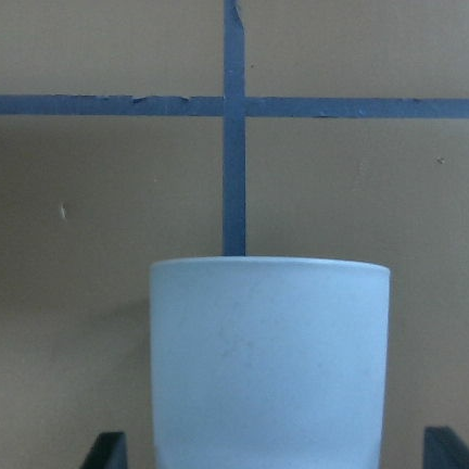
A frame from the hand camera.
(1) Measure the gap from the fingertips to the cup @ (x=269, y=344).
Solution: 4.9 cm.
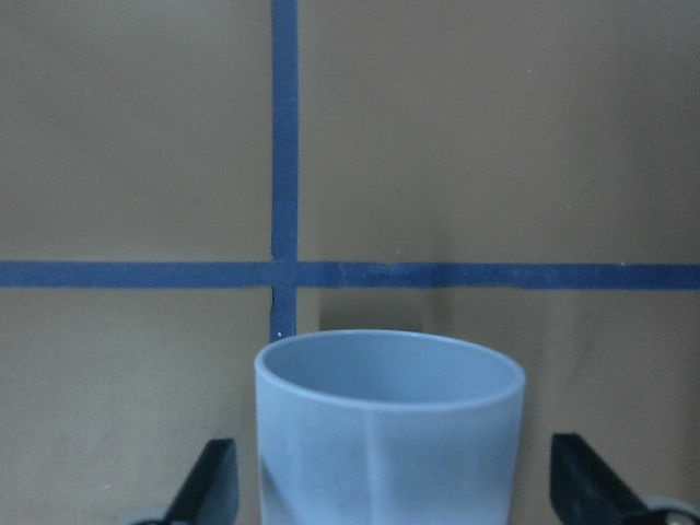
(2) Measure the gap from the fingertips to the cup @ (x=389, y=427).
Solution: 4.5 cm.
